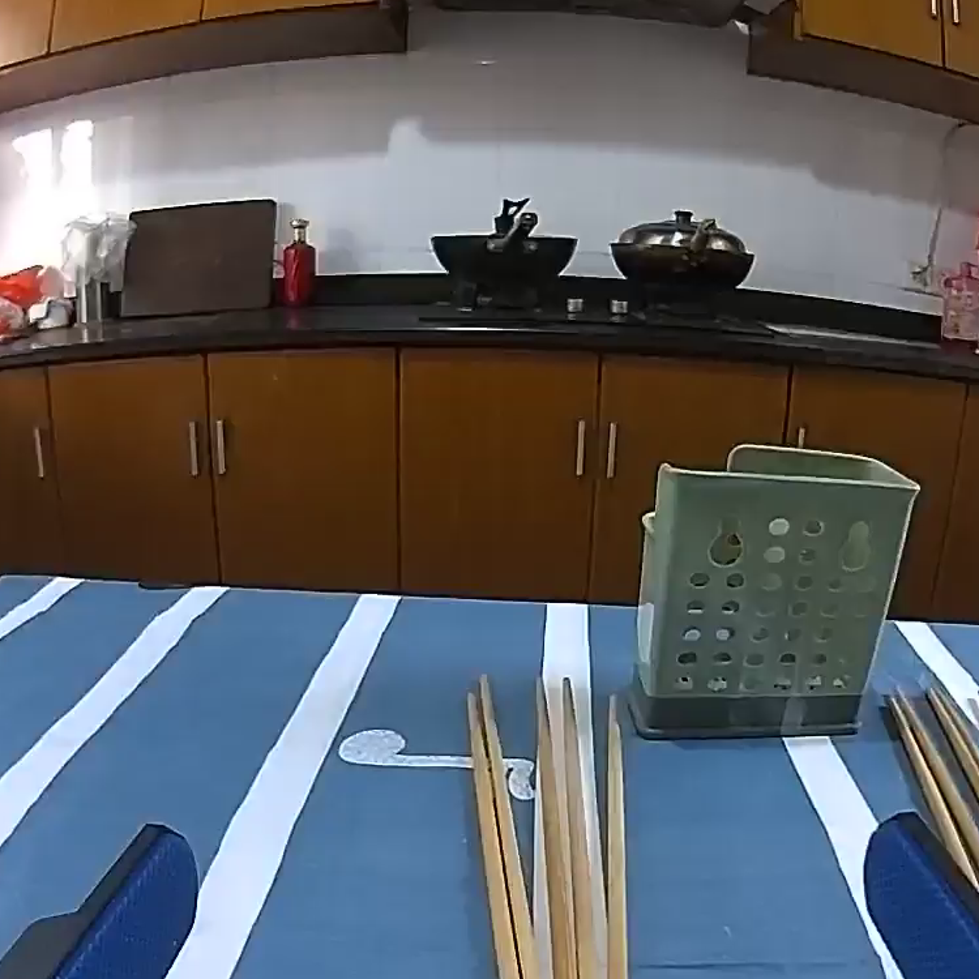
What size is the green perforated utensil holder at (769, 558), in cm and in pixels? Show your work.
Physical span ≈ 15.5 cm
Opposite edges: (765, 734), (785, 447)
Span in the image = sqrt((785 - 765)^2 + (734 - 447)^2) = 288 px
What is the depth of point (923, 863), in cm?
8.7
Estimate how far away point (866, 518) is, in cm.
37.2
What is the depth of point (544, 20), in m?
1.679
